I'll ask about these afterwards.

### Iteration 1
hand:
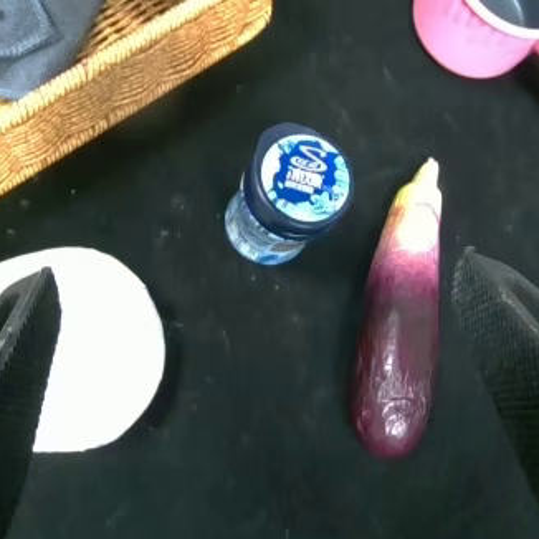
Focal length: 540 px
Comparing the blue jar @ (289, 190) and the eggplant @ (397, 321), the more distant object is the eggplant.

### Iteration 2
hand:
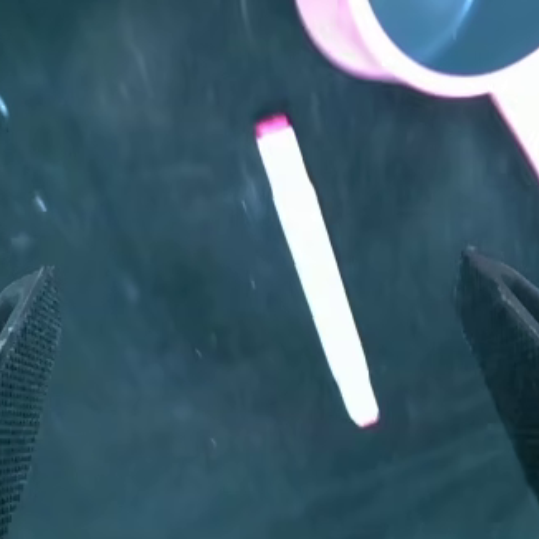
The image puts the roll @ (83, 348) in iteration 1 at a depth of 27 cm.
